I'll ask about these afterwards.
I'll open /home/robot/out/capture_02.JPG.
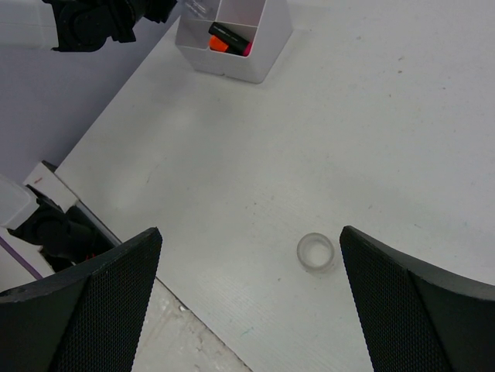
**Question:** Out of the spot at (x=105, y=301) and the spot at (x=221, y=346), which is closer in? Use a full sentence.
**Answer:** Out of the spot at (x=105, y=301) and the spot at (x=221, y=346), closest to the camera is the spot at (x=105, y=301).

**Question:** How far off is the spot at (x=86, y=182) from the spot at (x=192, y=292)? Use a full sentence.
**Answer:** The segment joining the spot at (x=192, y=292) and the spot at (x=86, y=182) has a length of 36.6 centimetres.

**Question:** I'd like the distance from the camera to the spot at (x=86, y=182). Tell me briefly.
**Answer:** The spot at (x=86, y=182) is at a depth of 64.7 centimetres.

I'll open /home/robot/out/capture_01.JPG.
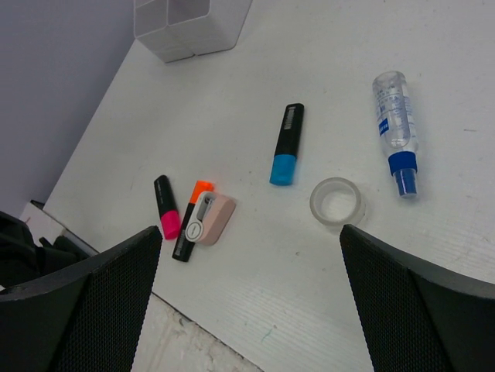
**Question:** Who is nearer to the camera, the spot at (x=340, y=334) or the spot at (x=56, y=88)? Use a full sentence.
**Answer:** Between the spot at (x=340, y=334) and the spot at (x=56, y=88), the one that comes first in depth is the spot at (x=340, y=334).

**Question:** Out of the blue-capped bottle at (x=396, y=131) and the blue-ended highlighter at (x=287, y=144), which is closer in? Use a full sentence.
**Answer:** Looking at the blue-capped bottle at (x=396, y=131) and the blue-ended highlighter at (x=287, y=144), what sits nearer the lens is the blue-capped bottle.

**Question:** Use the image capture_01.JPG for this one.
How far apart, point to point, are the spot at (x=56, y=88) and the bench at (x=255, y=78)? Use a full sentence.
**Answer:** Between the spot at (x=56, y=88) and the bench at (x=255, y=78), the distance is 47.7 centimetres.

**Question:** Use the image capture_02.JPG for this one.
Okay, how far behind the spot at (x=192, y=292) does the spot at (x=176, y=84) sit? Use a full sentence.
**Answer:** From the camera, the spot at (x=176, y=84) is more distant than the spot at (x=192, y=292) by 20.1 centimetres.

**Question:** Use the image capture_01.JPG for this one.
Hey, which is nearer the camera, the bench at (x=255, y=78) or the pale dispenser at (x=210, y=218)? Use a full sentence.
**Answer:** Comparing the bench at (x=255, y=78) with the pale dispenser at (x=210, y=218), the nearer to the camera is the pale dispenser.

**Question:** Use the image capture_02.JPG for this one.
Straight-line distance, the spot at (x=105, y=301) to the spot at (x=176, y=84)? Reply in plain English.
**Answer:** Straight-line distance, the spot at (x=105, y=301) to the spot at (x=176, y=84): 64.1 centimetres.

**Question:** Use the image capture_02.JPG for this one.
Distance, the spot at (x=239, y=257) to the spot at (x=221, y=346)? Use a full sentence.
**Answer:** Measured point to point, the spot at (x=239, y=257) and the spot at (x=221, y=346) are 12.2 centimetres apart.

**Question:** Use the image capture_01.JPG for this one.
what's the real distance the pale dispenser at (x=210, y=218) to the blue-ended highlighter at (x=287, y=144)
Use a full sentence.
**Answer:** A straight line from the pale dispenser at (x=210, y=218) to the blue-ended highlighter at (x=287, y=144) would be 12.4 centimetres long.

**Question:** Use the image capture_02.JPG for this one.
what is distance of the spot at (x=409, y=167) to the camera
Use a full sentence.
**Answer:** The camera sees the spot at (x=409, y=167) at a depth of 42.0 centimetres.

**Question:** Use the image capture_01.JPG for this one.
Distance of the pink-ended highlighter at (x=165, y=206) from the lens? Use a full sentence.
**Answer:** The distance from the camera to the pink-ended highlighter at (x=165, y=206) is 41.7 centimetres.

